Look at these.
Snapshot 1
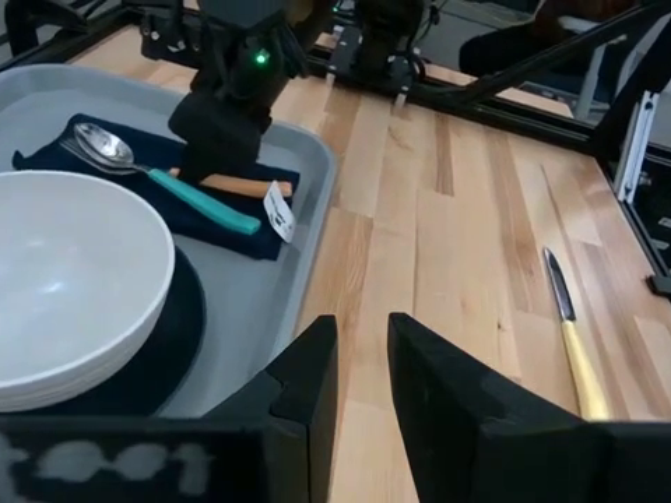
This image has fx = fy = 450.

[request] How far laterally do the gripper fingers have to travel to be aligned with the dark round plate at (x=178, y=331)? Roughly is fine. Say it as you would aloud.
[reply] left by ten centimetres
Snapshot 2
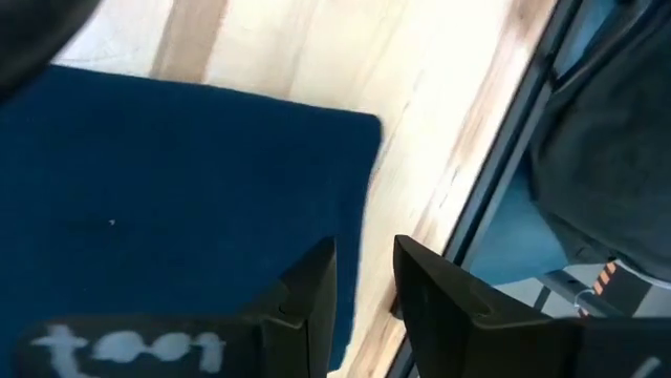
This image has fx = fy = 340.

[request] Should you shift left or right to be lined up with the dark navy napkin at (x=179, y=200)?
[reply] left
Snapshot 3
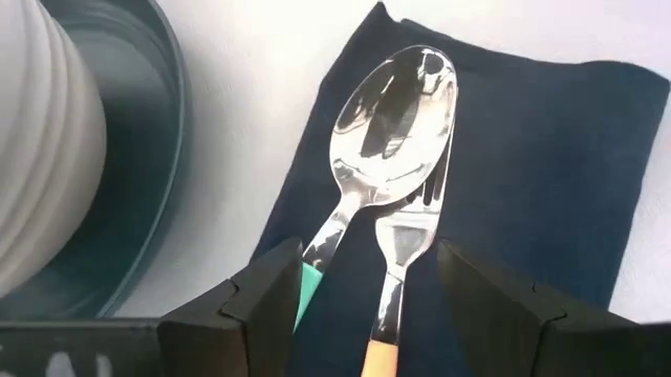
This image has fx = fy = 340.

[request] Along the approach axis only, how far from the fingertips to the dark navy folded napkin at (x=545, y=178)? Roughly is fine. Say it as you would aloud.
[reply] two centimetres
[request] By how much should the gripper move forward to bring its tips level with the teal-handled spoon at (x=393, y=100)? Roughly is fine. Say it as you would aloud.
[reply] four centimetres
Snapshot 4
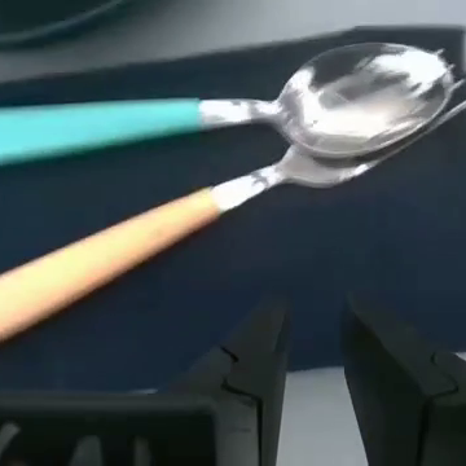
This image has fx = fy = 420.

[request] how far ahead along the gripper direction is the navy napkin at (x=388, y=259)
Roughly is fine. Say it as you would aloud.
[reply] three centimetres
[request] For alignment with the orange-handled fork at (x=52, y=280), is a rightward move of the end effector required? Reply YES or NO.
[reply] NO
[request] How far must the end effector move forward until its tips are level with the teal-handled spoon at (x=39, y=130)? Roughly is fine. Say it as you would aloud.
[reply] six centimetres
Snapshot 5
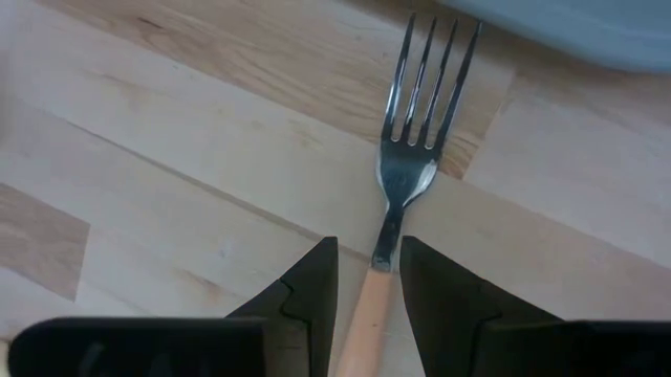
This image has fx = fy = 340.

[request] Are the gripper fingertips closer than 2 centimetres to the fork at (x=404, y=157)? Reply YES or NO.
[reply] NO
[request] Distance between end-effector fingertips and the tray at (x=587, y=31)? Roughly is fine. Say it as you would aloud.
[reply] nine centimetres
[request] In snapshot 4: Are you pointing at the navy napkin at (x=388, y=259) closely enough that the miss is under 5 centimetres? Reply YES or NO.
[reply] YES
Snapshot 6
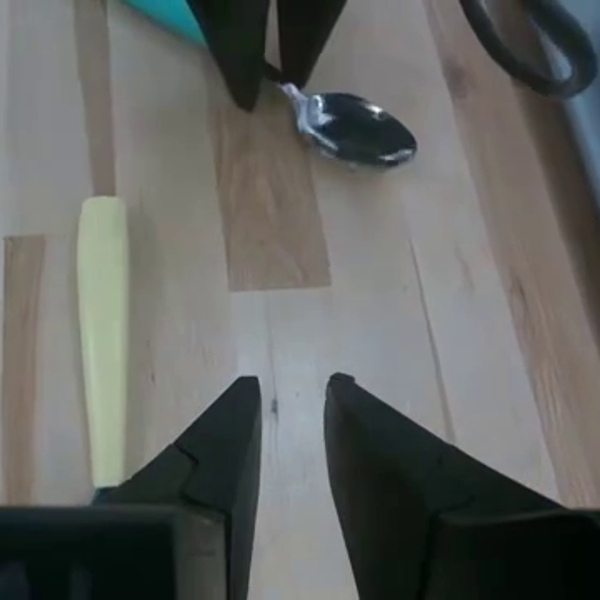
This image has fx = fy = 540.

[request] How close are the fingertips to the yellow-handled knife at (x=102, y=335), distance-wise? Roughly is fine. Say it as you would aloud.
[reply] eleven centimetres
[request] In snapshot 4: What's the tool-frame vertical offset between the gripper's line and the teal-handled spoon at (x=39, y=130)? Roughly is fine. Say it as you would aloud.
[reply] up by four centimetres
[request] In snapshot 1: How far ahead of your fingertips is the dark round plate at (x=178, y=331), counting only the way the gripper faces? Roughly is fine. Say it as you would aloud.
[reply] sixteen centimetres
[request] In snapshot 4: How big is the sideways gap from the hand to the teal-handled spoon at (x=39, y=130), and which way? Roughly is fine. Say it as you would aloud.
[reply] left by nine centimetres
